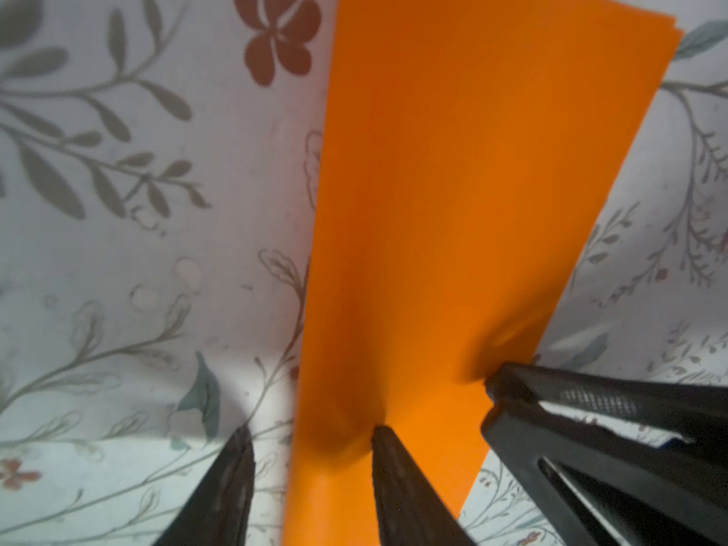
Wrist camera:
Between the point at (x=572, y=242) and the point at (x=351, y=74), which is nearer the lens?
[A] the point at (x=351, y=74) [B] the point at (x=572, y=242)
A
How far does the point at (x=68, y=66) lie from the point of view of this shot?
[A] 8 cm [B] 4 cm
B
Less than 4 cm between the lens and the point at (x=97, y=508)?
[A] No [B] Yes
A
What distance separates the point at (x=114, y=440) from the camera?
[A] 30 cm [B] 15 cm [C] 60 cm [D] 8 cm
D
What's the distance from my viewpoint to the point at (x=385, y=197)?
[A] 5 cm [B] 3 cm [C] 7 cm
C
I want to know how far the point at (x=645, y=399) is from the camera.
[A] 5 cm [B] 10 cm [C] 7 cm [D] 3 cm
B
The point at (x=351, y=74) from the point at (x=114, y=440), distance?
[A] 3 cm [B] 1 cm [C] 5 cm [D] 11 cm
D
